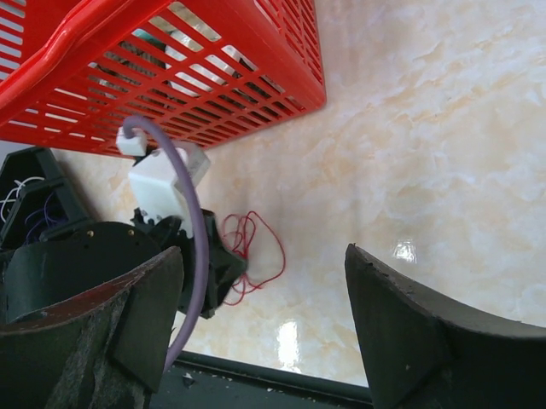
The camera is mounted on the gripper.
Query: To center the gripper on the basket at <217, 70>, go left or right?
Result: left
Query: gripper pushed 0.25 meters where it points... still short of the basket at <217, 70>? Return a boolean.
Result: false
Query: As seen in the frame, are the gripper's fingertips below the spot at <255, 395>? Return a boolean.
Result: false
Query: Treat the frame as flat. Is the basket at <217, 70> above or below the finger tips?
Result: above
